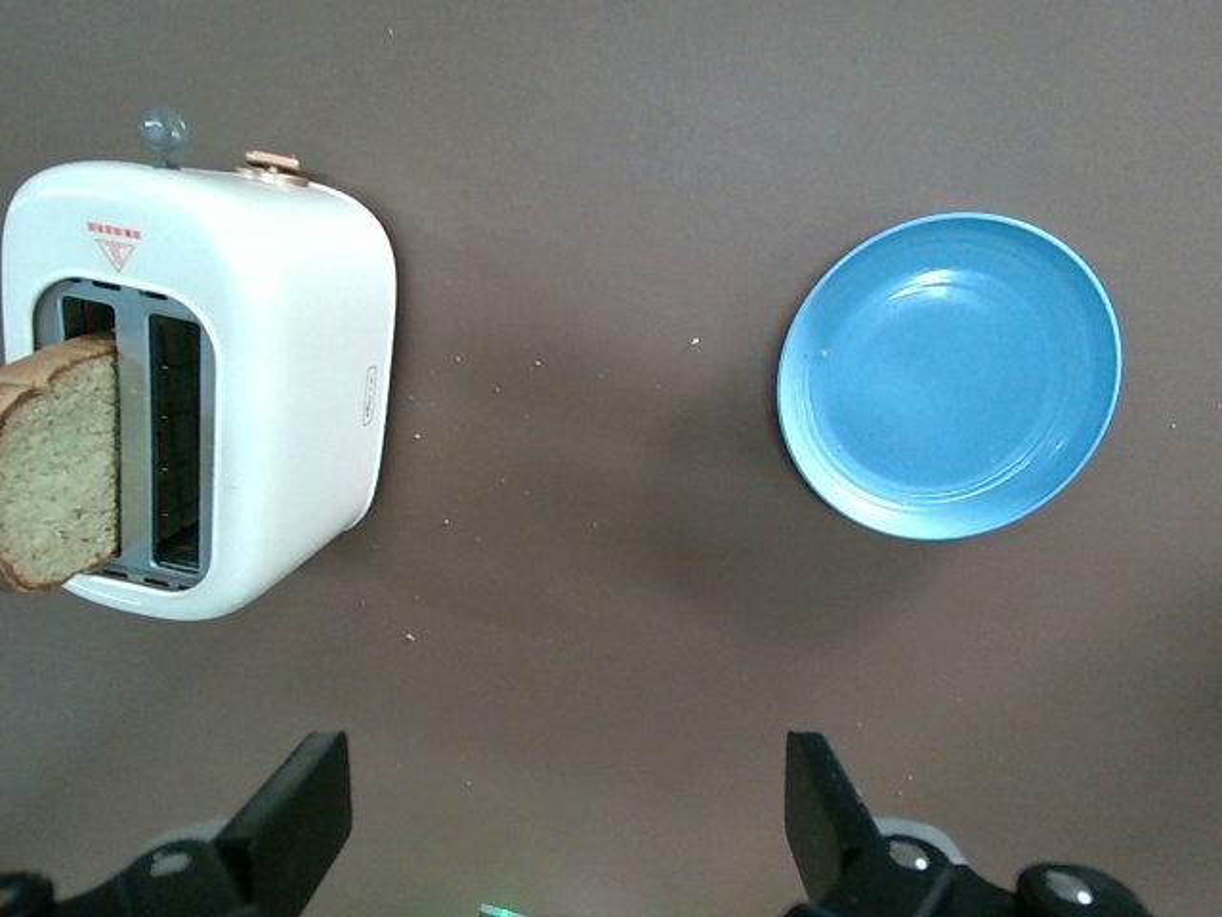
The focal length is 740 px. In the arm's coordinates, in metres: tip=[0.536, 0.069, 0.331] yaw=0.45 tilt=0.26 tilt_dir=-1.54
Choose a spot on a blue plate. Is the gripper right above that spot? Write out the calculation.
Blue plate: pixel (948, 386)
Spot straight below the gripper: (657, 394)
Gap right in the picture ≈ 0.181 m
Gap up in the picture ≈ 0.008 m
Picture right, in the arm's axes = (cos(yaw), sin(yaw)) = (cos(0.45), sin(0.45)) = (0.900, 0.435)
Picture up, in the arm's axes = (-sin(yaw), cos(yaw)) = (-0.435, 0.900)
Move = gap right × picture right + gap up × picture up = 0.181 × (0.900, 0.435) + 0.008 × (-0.435, 0.900) = (0.159, 0.086) m
Goal = tip + move = (0.536, 0.069) + (0.159, 0.086) = (0.695, 0.155) m
Length of the move = √(0.159² + 0.086²) = 0.181 m
Lined up (within 0.02 m)? 0.181 ≥ 0.02, so no
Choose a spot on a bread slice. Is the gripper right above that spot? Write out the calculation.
Bread slice: pixel (58, 392)
Spot straight below the gripper: (657, 394)
Gap right in the picture ≈ -0.247 m
Gap up in the picture ≈ 0.045 m
Picture right, in the arm's axes = (cos(yaw), sin(yaw)) = (cos(0.45), sin(0.45)) = (0.900, 0.435)
Picture up, in the arm's axes = (-sin(yaw), cos(yaw)) = (-0.435, 0.900)
Move = gap right × picture right + gap up × picture up = -0.247 × (0.900, 0.435) + 0.045 × (-0.435, 0.900) = (-0.242, -0.067) m
Goal = tip + move = (0.536, 0.069) + (-0.242, -0.067) = (0.294, 0.002) m
Length of the move = √((-0.242)² + (-0.067)²) = 0.251 m
Lined up (within 0.02 m)? 0.251 ≥ 0.02, so no
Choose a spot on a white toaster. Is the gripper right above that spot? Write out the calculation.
White toaster: pixel (239, 285)
Spot straight below the gripper: (657, 394)
Gap right in the picture ≈ -0.176 m
Gap up in the picture ≈ 0.086 m
Picture right, in the arm's axes = (cos(yaw), sin(yaw)) = (cos(0.45), sin(0.45)) = (0.900, 0.435)
Picture up, in the arm's axes = (-sin(yaw), cos(yaw)) = (-0.435, 0.900)
Move = gap right × picture right + gap up × picture up = -0.176 × (0.900, 0.435) + 0.086 × (-0.435, 0.900) = (-0.196, 0.001) m
Goal = tip + move = (0.536, 0.069) + (-0.196, 0.001) = (0.340, 0.070) m
Length of the move = √((-0.196)² + 0.001²) = 0.196 m
Lined up (within 0.02 m)? 0.196 ≥ 0.02, so no
